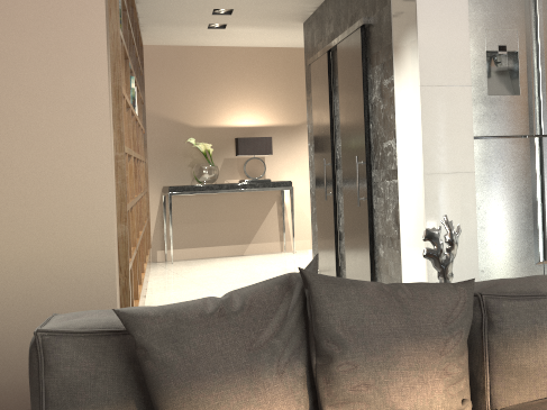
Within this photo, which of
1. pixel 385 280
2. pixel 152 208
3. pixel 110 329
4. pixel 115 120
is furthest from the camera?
pixel 152 208

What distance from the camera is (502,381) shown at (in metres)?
2.54

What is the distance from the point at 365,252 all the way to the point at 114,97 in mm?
2764

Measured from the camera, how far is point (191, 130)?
1205 cm

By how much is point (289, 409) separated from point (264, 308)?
0.24 m

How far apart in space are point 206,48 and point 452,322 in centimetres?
999

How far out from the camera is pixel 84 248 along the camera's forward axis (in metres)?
4.77

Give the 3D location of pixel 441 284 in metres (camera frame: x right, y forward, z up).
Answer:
(0.41, 2.45, -0.20)

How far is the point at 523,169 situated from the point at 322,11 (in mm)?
3665

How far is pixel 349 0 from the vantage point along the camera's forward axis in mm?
7619

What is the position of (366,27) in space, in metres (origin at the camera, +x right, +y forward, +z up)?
(0.65, 7.01, 1.26)

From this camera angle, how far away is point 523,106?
19.0 feet

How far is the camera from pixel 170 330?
2.31m

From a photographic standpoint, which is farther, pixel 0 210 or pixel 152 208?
pixel 152 208

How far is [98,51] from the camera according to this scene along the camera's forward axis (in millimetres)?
4745

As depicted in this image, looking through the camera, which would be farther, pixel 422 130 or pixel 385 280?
pixel 385 280

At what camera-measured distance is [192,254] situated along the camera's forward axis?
12093 mm

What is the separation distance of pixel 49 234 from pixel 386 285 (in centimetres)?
268

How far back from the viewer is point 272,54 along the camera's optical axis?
40.3ft

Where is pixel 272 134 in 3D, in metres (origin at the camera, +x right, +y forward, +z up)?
(-0.01, 12.30, 0.86)

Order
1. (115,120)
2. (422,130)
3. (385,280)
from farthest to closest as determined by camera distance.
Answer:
(385,280) → (422,130) → (115,120)

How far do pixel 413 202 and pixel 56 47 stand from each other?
7.31ft

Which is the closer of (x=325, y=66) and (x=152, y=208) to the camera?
(x=325, y=66)
